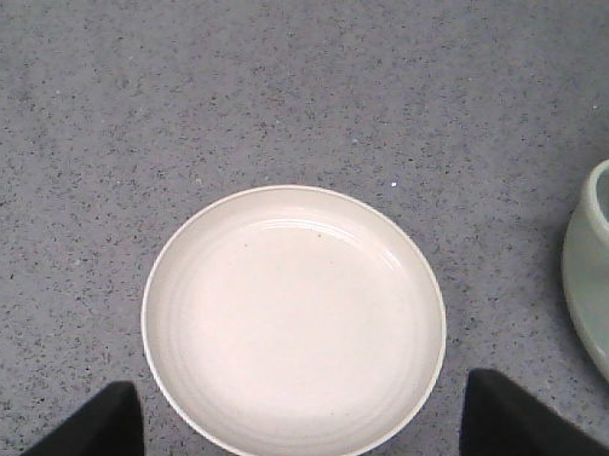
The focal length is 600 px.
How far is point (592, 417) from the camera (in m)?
0.40
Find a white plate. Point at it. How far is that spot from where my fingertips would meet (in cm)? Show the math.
Where the fingertips would meet: pixel (301, 415), depth: about 12.0 cm
White plate: pixel (294, 321), depth: about 40.2 cm
Forward = object depth - fingertip depth = 40.2 - 12.0 = 28.2 cm
Right of the fingertips: about -0.4 cm
Down from the fingertips: about 0.7 cm
Total distance = sqrt(forward^2 + right^2 + down^2) = sqrt(28.2^2 + (-0.4)^2 + 0.7^2) = 28.2 cm
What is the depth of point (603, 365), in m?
0.38
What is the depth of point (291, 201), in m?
0.43
